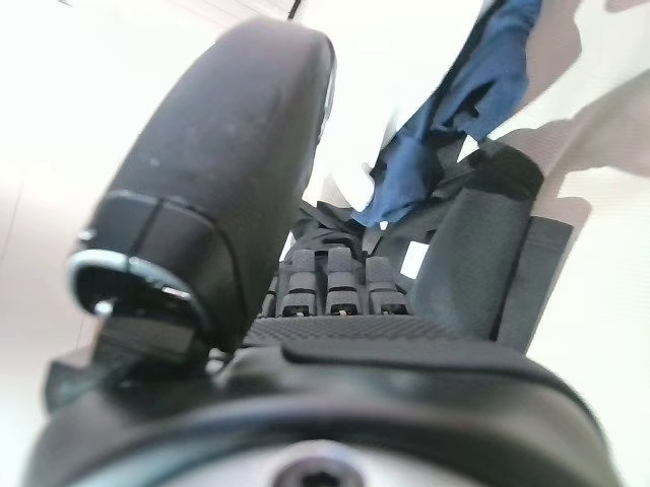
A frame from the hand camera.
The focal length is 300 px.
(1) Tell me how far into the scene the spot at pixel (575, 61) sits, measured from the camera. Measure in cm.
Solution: About 26.1 centimeters.
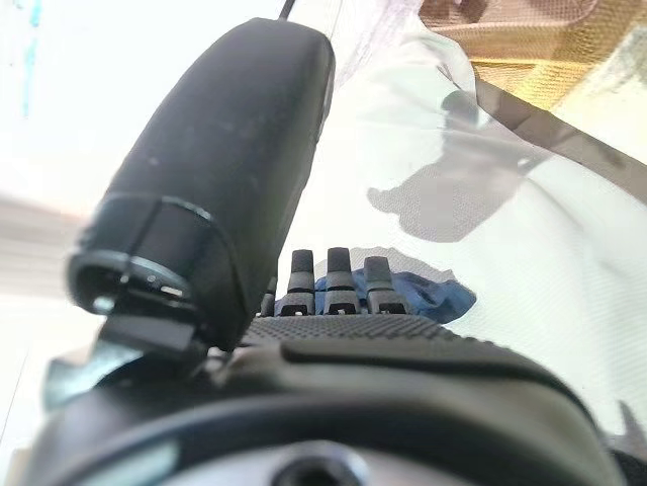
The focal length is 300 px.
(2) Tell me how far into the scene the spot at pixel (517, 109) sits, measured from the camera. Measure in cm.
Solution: About 48.3 centimeters.
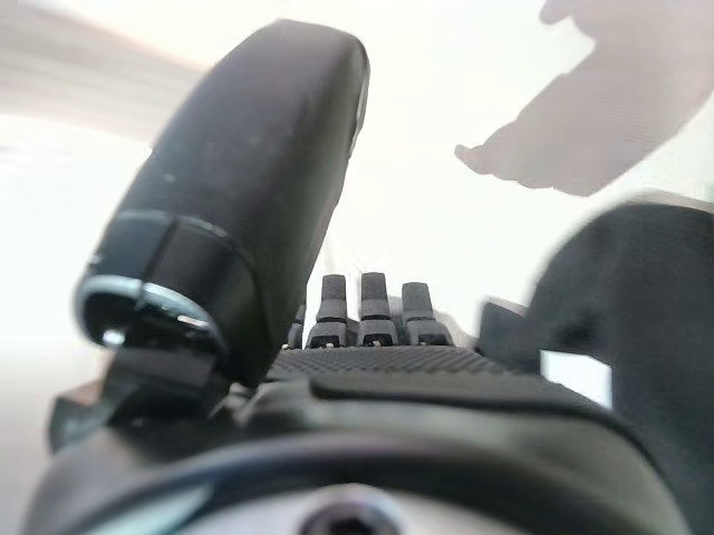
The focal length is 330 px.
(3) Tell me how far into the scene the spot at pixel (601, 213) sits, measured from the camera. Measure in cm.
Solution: About 22.1 centimeters.
